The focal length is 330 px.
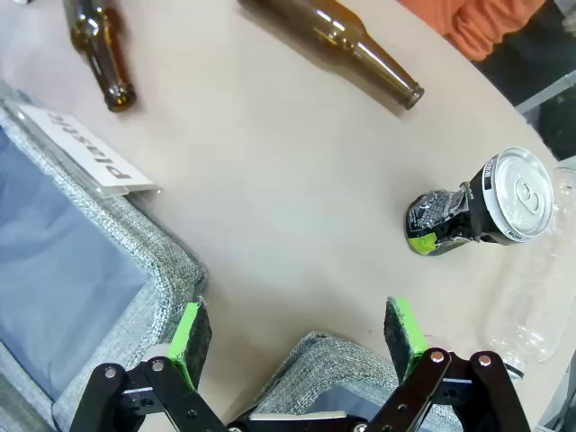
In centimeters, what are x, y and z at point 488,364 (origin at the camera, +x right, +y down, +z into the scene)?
(6.3, 4.4, 8.3)

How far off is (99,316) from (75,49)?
261 millimetres

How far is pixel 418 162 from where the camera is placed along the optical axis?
28.4cm

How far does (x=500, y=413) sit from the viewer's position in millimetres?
63

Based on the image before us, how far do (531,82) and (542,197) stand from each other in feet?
2.383

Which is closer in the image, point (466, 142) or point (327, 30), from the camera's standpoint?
point (327, 30)

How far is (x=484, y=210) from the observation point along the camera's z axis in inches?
6.40

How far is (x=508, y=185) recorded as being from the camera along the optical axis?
0.499ft

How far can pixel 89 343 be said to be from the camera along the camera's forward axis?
0.220 m

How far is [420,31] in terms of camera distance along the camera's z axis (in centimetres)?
30.6

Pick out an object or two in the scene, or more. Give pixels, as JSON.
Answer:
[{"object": "clear bottle", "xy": [540, 307]}]

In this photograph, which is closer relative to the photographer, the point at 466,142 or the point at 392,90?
the point at 392,90

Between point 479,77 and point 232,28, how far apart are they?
0.921 feet

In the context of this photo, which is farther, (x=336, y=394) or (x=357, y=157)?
(x=357, y=157)

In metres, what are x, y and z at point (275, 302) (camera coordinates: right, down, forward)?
(-0.010, 0.062, 0.253)

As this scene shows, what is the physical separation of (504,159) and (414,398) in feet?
0.474

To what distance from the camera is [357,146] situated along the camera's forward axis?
0.908ft

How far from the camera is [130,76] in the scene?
0.255 metres
